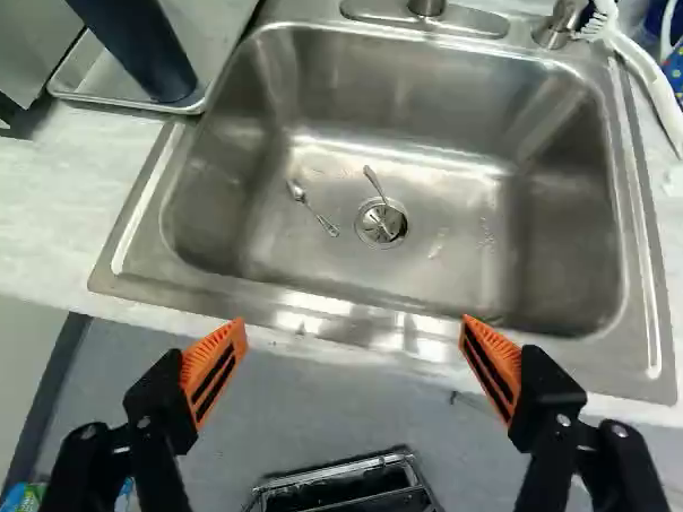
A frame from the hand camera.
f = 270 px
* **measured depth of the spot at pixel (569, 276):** 35 cm.
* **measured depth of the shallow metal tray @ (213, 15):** 43 cm.
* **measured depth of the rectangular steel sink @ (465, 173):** 56 cm.
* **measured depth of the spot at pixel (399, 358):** 27 cm.
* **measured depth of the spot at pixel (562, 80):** 39 cm.
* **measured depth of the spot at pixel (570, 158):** 39 cm.
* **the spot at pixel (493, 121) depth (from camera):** 49 cm.
